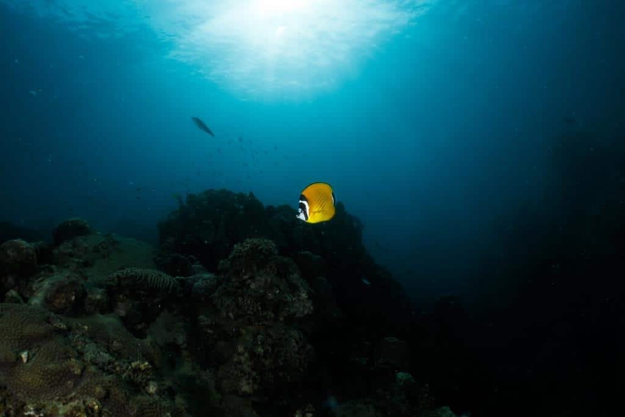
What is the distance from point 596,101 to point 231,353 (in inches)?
2294

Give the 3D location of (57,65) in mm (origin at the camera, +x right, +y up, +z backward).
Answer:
(-31176, 17432, -38562)

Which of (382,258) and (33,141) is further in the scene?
(33,141)

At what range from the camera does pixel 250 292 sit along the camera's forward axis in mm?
4859

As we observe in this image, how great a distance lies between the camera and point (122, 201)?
6022cm

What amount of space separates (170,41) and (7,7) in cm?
1309

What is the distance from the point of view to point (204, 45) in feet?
119

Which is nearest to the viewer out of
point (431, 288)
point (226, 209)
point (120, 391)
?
point (120, 391)

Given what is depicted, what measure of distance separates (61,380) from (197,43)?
40.0 meters

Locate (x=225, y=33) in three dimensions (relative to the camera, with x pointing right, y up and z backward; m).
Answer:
(-9.27, 18.66, -33.66)

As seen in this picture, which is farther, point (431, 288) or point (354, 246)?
point (431, 288)

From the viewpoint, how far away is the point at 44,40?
108 feet

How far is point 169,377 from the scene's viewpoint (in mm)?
4016

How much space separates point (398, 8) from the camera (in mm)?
29156

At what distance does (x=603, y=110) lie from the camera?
140 ft

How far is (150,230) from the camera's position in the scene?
1056 inches

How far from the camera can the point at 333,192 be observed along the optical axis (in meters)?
2.71

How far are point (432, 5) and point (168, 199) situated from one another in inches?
2128

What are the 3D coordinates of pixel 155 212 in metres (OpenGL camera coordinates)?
(-24.47, -0.67, -49.19)

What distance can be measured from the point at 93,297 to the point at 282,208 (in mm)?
7799

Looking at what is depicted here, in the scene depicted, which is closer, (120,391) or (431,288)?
(120,391)

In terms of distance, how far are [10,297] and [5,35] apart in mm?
40172

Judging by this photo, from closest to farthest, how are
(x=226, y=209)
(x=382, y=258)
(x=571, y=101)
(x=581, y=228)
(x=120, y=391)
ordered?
(x=120, y=391) < (x=226, y=209) < (x=581, y=228) < (x=382, y=258) < (x=571, y=101)
